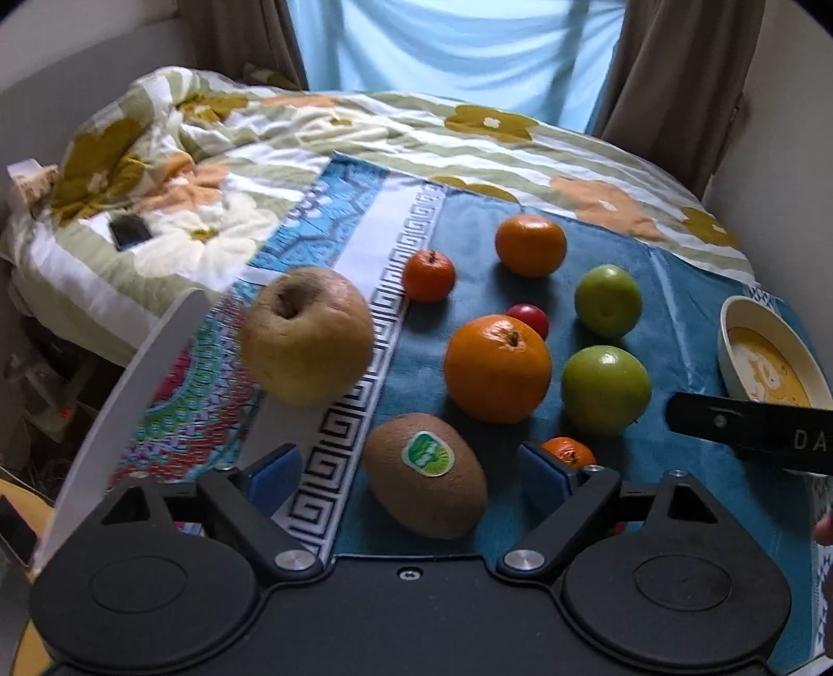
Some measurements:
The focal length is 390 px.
Operator: Which way along the image's horizontal axis does the dark phone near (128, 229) need to go to meet the orange near (499, 364)? Reply with left or right.
Robot: right
Operator: to bring the dark phone to the orange near (499, 364), closer to camera or farther from camera?
Robot: closer
Operator: Is the orange near (499, 364) narrower than a width of 0.03 m? Answer yes or no.
Robot: no
Operator: To get to the orange near (499, 364), does the dark phone need to travel up or down in the frame?
Robot: down
